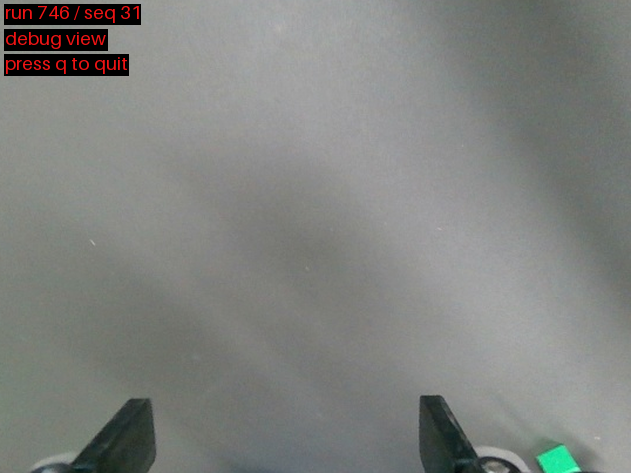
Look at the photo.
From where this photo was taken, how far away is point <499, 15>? Looks like 15.0 in.
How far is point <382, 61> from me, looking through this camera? Approximately 15.4 in.
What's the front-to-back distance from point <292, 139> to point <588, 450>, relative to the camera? By about 5.1 in.
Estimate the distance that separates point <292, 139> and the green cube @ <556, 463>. Approximately 19.2 in.
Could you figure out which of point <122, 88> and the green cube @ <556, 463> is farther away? The green cube @ <556, 463> is the more distant one.
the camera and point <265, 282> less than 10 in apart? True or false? false
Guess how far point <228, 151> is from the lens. The depth is 16.4 in.
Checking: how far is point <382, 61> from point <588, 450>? Around 20.5 in.
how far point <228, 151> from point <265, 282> Close to 5.3 in.
